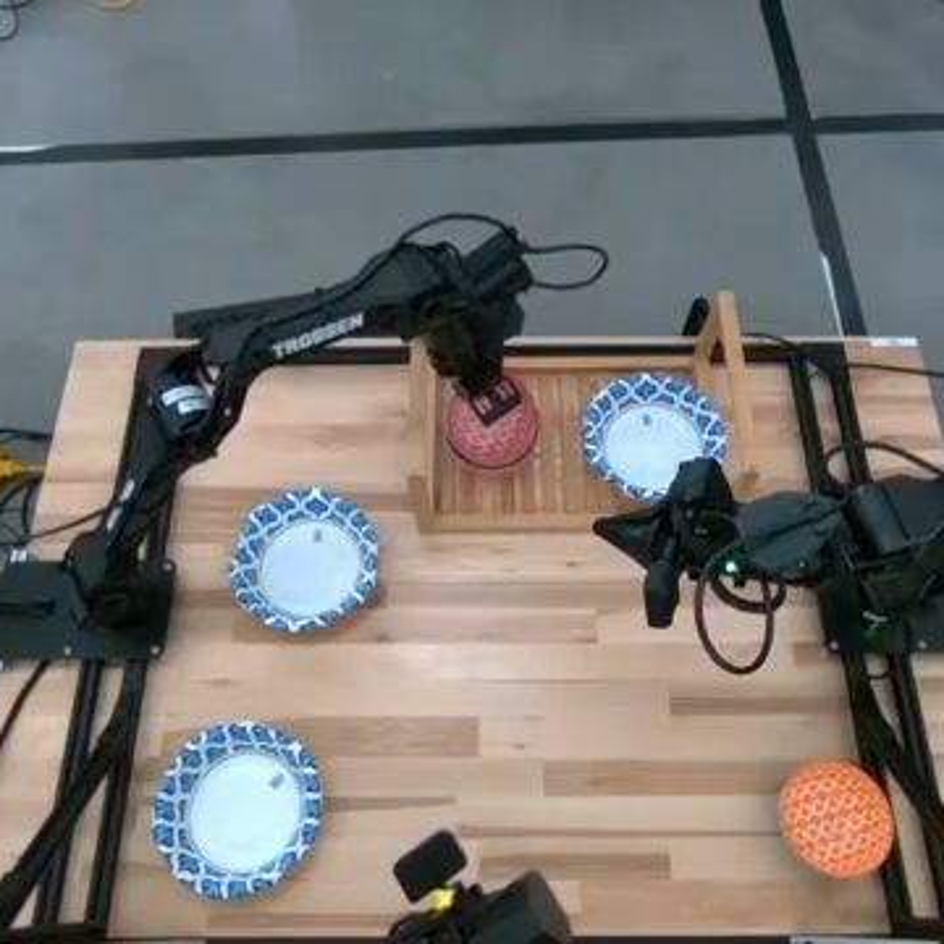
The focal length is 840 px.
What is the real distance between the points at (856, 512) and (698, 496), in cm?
13.1
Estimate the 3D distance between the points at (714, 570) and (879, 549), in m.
0.134
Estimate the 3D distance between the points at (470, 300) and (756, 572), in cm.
37.2
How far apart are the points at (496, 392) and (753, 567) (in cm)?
35.3
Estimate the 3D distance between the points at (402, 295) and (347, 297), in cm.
5.2
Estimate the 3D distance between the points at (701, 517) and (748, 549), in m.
0.061
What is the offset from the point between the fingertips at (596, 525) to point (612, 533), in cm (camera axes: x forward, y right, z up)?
-2.3, 1.1, -0.6
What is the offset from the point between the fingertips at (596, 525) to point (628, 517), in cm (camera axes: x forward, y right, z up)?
-1.4, 2.8, 0.8
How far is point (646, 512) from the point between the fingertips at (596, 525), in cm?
5.0
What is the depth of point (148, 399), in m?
0.784
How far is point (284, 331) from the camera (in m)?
0.757
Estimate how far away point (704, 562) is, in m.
0.734
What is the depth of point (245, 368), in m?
0.741
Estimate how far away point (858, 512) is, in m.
0.689
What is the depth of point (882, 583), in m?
0.899
